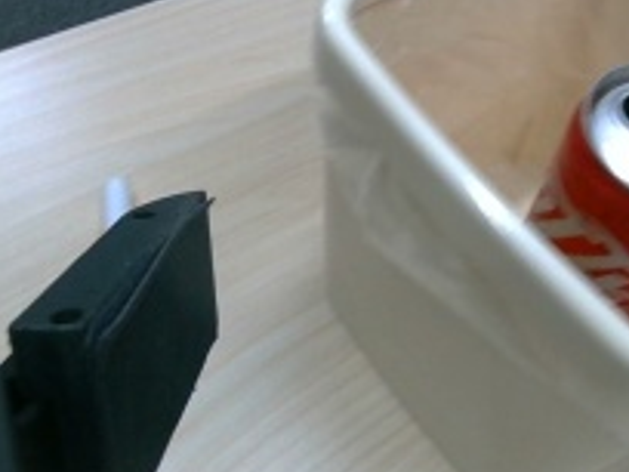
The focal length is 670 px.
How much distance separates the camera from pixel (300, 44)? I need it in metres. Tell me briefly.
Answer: About 0.404 m from the camera.
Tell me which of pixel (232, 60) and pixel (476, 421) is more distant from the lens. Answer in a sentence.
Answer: It would be pixel (232, 60).
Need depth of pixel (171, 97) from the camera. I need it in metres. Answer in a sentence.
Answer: Pixel (171, 97) sits about 0.375 m away.
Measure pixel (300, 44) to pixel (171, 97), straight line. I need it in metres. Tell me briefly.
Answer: 0.085 m
